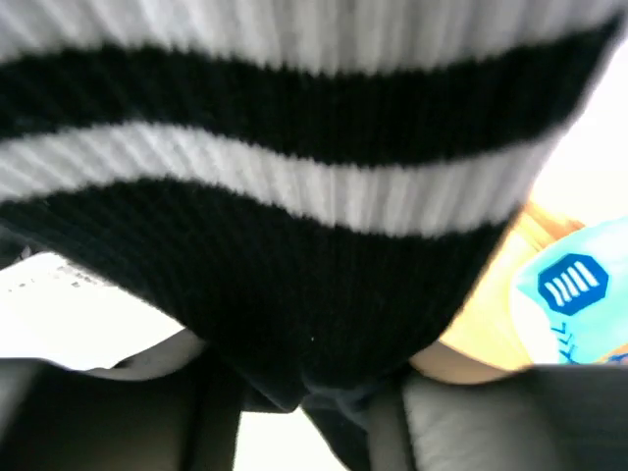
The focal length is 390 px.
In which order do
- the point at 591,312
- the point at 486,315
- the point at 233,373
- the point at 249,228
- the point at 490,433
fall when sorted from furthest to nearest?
the point at 486,315
the point at 591,312
the point at 233,373
the point at 249,228
the point at 490,433

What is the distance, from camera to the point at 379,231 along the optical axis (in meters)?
0.061

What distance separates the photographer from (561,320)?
27.8 centimetres

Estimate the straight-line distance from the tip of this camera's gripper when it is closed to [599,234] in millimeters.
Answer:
257

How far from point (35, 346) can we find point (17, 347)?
0.063 feet

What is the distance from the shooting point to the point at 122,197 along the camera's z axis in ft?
0.212

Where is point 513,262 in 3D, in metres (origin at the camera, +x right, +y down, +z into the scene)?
(0.182, 0.022, 0.348)

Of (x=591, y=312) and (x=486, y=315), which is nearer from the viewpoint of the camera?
(x=591, y=312)

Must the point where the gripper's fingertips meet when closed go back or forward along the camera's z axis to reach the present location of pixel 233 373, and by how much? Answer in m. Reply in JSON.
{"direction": "back", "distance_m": 0.055}

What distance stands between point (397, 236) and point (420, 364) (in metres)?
0.029

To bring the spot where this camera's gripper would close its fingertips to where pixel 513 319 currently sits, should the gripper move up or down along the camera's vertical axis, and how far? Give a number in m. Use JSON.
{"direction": "down", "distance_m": 0.046}

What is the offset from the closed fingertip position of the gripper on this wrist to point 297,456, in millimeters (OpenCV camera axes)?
(-8, 143, 137)

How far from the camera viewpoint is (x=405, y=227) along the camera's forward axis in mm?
61

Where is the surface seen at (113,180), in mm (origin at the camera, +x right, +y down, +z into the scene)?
(-33, -10, 62)

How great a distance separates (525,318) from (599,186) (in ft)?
0.632

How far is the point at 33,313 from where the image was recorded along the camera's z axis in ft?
1.185

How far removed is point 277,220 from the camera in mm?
64

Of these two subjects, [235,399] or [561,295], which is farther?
[561,295]

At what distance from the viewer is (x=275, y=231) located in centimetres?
6.6

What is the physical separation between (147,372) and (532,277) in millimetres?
315

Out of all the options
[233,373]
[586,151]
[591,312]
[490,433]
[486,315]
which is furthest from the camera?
[586,151]

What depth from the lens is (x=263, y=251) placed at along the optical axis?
69 millimetres

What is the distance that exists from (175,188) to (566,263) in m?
0.314

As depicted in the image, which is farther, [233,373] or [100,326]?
[100,326]

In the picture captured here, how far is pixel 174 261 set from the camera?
7.3cm

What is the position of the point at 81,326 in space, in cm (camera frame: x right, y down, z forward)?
(-22.3, 8.4, 36.6)

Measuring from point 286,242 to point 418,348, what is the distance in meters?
0.038
